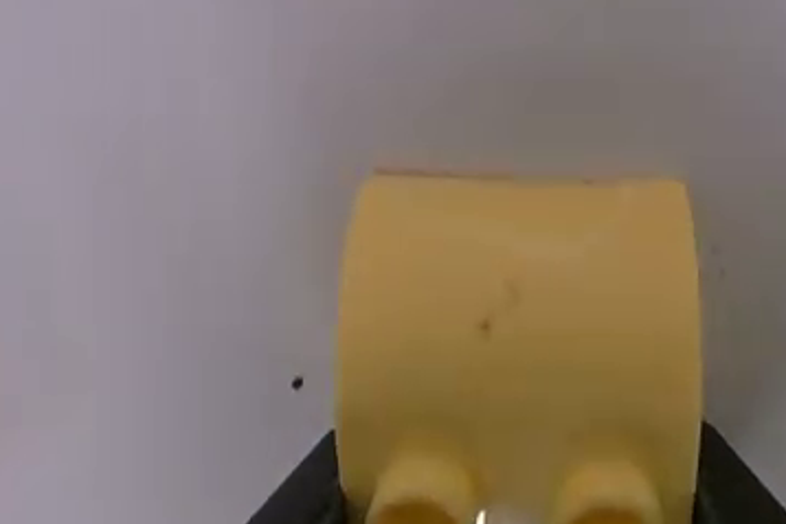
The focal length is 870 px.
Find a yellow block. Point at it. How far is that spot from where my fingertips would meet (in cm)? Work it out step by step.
Where the fingertips would meet: at (522, 474), depth ≈ 9.5 cm
Yellow block: at (519, 305), depth ≈ 7.4 cm
Ahead = object depth - fingertip depth = 7.4 - 9.5 = -2.1 cm
Right of the fingertips ≈ 0.0 cm
Down from the fingertips ≈ -2.2 cm
Distance = √(ahead² + right² + down²) = √((-2.1)² + 0.0² + (-2.2)²) = 3.0 cm
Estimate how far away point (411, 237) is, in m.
0.078
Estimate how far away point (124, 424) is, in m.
0.103
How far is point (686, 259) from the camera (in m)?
0.076
